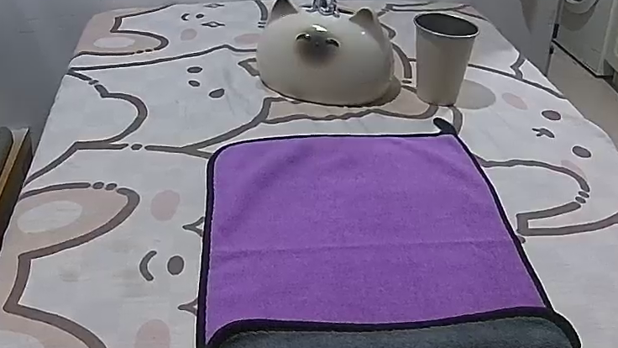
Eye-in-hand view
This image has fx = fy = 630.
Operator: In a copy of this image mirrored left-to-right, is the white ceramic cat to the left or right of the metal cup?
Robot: right
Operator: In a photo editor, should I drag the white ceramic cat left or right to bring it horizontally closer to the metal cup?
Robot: right
